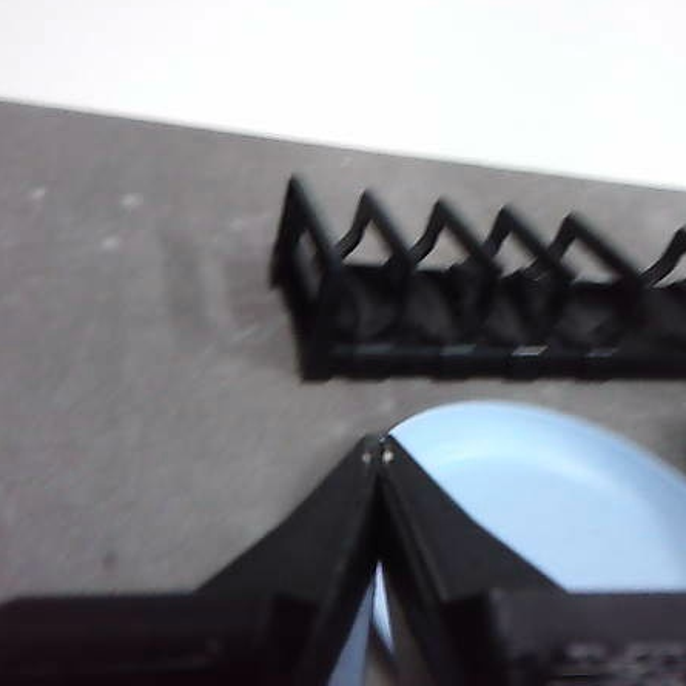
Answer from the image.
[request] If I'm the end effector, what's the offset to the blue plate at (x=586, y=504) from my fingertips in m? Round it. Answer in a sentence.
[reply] Measured from the fingertips in the gripper frame, the blue plate lies 0.11m right, 0.15m down and 0.19m forward.
